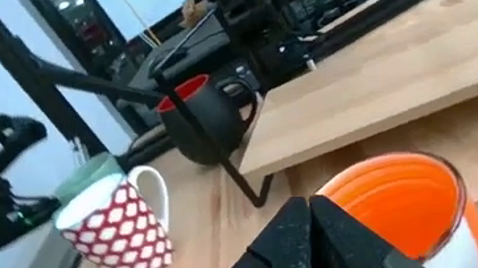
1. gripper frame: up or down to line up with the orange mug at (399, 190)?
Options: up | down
down
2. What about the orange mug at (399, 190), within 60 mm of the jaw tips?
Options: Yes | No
No
